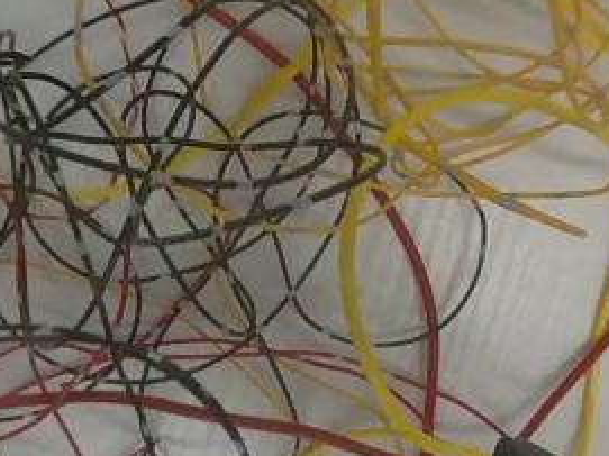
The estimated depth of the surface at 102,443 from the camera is 265 millimeters.
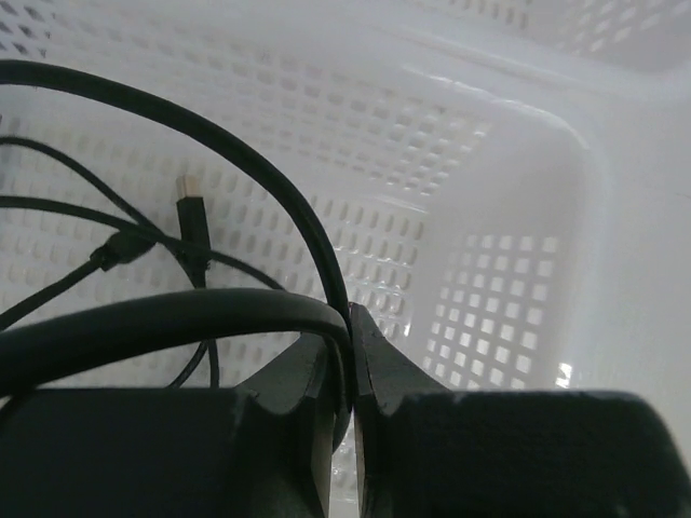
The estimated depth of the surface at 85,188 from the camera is 249 millimeters.
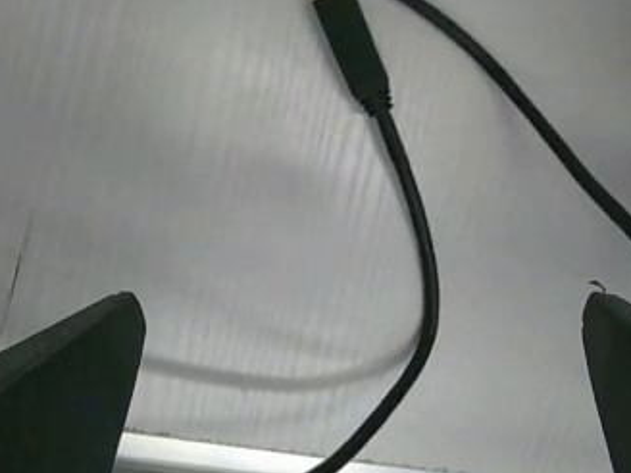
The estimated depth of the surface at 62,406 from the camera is 116 millimeters.
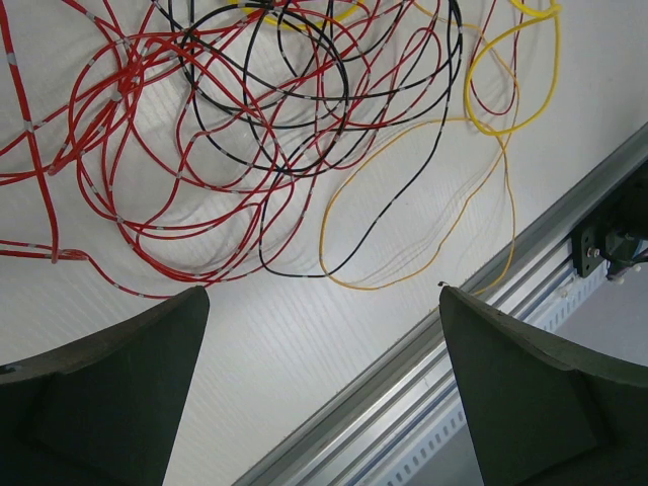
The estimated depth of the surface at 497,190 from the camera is 328 millimeters.
